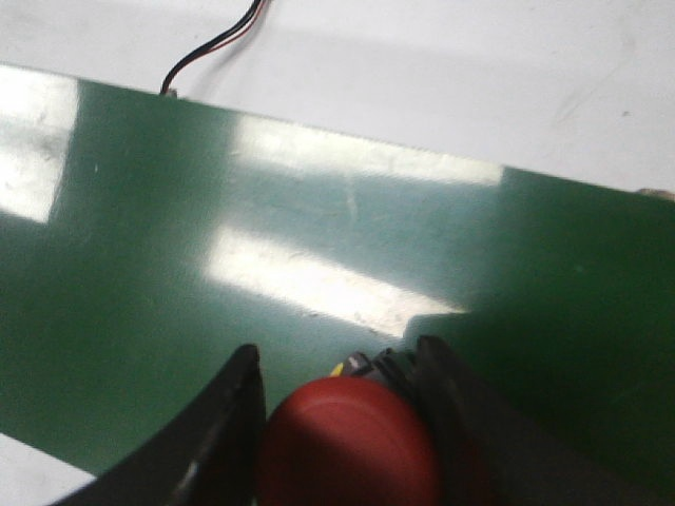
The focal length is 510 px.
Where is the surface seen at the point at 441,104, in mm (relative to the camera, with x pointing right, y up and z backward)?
(50, 68, -258)

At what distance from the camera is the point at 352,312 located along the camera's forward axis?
179 mm

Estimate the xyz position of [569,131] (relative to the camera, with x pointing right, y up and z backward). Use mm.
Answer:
(105, 51, -241)

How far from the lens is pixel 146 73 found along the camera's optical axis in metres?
0.302

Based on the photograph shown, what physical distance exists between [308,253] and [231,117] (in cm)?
6.3

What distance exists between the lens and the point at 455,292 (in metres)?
0.172

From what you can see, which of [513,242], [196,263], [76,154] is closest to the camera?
[513,242]

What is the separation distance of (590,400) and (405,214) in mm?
81

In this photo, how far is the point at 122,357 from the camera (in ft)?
0.648

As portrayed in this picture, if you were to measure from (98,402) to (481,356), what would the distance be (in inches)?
5.60

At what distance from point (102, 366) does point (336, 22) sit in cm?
20.3

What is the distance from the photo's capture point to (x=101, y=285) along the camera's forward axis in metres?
0.205

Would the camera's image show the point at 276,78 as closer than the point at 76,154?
No

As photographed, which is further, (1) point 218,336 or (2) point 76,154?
(2) point 76,154

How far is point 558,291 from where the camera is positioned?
0.540ft

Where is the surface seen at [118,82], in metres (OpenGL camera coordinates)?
(-0.130, 0.093, -0.305)

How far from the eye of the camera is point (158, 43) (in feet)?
0.994

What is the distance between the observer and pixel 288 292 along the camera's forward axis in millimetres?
186

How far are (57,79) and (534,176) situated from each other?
7.81 inches

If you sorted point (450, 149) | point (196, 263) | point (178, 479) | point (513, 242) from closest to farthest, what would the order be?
point (178, 479)
point (513, 242)
point (196, 263)
point (450, 149)

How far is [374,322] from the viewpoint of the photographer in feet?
0.580

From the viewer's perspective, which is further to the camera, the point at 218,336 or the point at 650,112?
the point at 650,112

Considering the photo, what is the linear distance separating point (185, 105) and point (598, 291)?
6.48 inches
